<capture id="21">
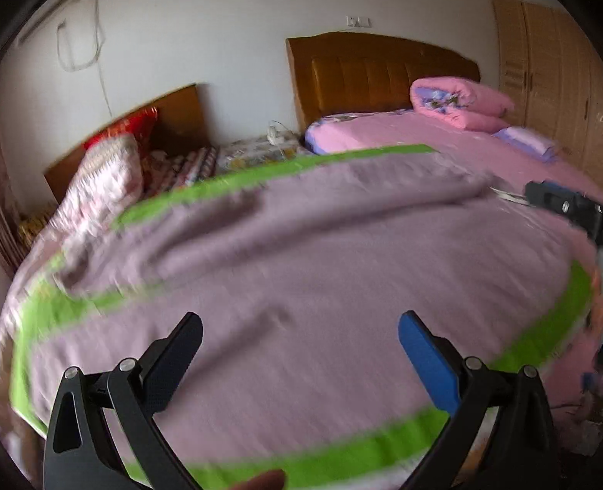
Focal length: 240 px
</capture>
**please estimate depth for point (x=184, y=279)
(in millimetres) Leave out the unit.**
274

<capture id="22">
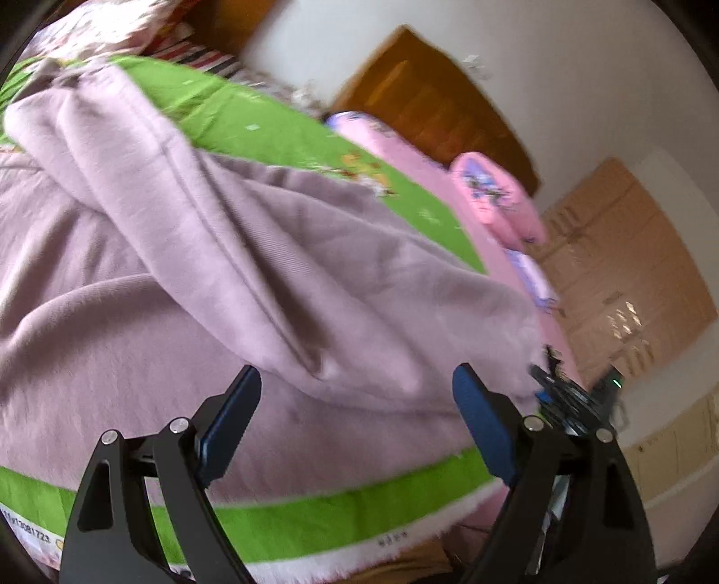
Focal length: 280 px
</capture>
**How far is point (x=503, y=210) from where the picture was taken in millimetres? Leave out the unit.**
1299

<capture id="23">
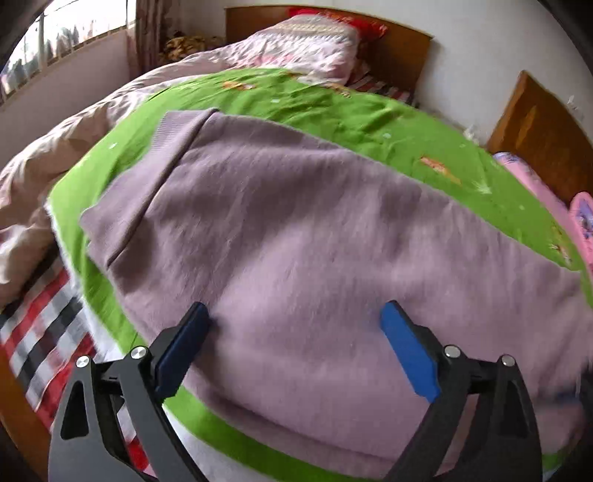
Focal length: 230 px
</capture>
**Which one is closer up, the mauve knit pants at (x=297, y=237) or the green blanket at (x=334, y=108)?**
mauve knit pants

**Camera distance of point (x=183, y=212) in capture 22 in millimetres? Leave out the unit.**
130

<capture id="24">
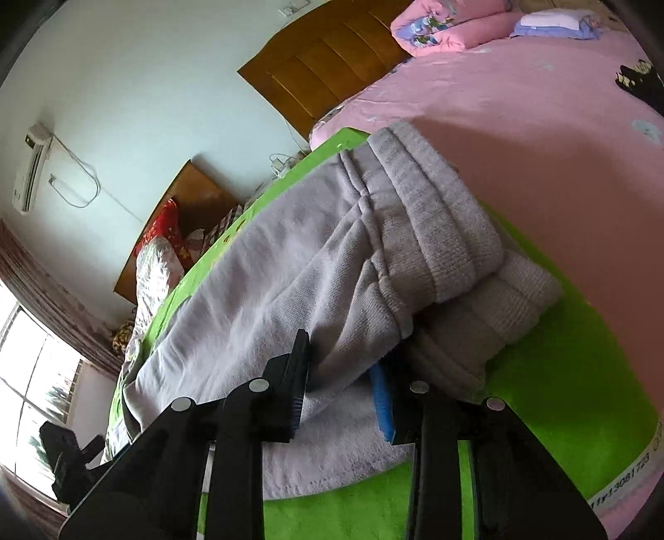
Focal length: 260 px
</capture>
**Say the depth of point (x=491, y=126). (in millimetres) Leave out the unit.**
307

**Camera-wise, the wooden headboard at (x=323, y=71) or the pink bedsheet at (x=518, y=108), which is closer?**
pink bedsheet

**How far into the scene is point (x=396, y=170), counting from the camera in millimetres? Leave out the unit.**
149

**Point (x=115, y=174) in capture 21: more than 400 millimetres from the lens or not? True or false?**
true

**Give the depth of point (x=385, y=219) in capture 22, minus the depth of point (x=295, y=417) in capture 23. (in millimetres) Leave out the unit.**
198

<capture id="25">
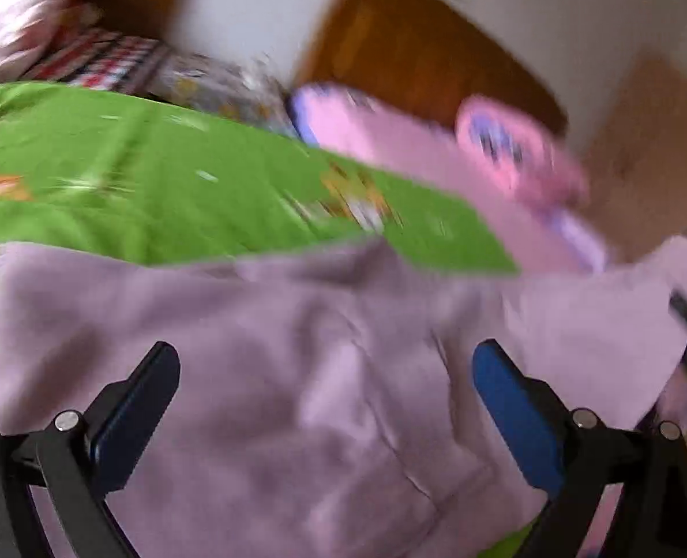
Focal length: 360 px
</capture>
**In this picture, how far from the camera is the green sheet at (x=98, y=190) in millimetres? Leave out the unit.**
251

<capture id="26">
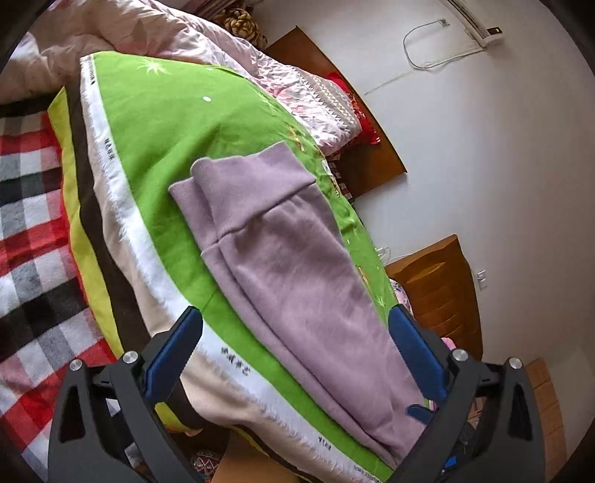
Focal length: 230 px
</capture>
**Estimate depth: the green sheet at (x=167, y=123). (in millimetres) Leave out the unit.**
168

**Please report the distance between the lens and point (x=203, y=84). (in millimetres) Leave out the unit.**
227

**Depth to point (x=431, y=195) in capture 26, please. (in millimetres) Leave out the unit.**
1489

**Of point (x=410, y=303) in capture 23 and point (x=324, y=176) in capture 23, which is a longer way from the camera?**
point (x=324, y=176) in capture 23

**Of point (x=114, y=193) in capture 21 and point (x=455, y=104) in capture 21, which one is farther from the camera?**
point (x=455, y=104) in capture 21

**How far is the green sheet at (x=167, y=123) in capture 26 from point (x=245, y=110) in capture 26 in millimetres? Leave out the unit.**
120

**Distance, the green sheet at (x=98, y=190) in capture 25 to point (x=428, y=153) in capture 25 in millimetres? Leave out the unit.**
1123

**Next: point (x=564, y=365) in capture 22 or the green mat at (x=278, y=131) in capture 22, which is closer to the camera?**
green mat at (x=278, y=131) in capture 22

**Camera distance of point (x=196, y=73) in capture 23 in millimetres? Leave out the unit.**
731

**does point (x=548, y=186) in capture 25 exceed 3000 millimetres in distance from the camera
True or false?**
false

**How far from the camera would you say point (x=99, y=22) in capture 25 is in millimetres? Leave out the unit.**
900

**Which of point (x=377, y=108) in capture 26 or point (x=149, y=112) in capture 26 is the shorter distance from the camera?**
point (x=149, y=112) in capture 26

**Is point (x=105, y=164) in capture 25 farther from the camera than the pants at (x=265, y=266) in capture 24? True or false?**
true

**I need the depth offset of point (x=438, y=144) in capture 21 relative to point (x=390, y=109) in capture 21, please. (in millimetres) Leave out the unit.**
-546

